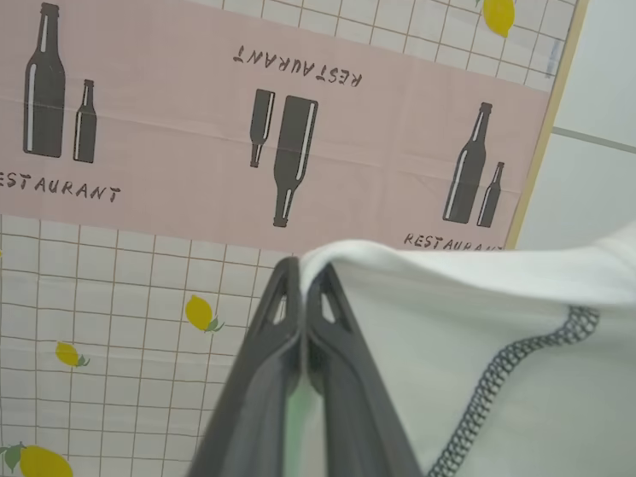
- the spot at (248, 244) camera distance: 0.594 m
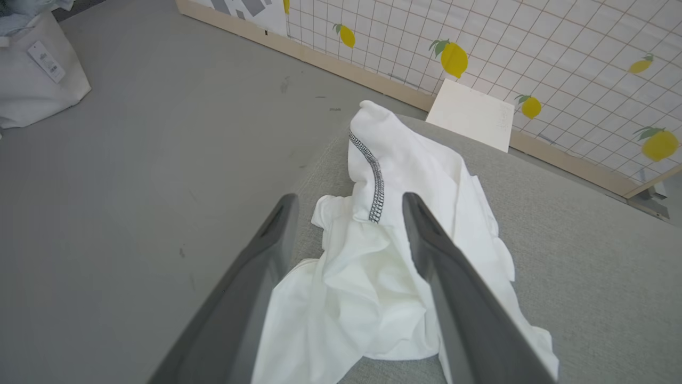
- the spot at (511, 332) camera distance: 0.055 m
